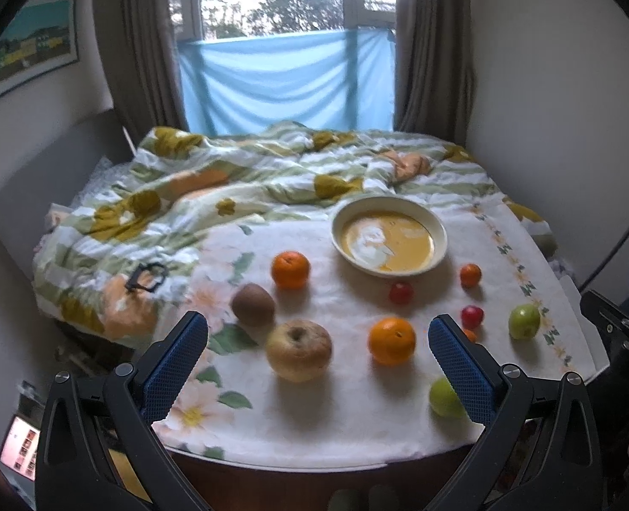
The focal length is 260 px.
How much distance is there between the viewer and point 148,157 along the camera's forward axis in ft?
3.060

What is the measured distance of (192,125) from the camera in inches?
53.68

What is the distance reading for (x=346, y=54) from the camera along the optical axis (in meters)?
1.180

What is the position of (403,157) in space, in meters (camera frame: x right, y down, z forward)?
(0.383, -0.419, 1.027)

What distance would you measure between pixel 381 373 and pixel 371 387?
2.1 centimetres

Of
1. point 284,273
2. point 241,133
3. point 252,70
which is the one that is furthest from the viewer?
point 241,133

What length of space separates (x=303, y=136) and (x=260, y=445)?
1222 mm

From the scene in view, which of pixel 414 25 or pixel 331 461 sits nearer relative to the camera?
pixel 331 461

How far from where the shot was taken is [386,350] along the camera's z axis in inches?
10.39

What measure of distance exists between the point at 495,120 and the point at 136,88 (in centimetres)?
194.5

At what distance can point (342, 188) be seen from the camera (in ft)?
2.735

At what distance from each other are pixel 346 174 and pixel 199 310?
77.5 centimetres

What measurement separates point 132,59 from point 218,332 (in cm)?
156.8

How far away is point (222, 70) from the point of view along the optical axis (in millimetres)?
1200

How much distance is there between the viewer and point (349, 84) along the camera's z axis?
4.327 ft

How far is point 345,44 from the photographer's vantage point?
3.717 feet

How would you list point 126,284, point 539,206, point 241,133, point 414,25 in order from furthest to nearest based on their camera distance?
point 241,133 > point 414,25 > point 539,206 > point 126,284

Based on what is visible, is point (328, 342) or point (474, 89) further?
point (474, 89)

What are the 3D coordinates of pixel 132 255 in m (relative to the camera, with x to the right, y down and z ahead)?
(-0.596, 0.010, 0.707)

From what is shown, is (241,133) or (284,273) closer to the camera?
(284,273)

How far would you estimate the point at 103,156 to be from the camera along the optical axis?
1.018m

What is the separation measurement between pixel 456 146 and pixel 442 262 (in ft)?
3.543

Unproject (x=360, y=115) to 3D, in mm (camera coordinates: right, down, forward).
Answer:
(286, -870, 1456)
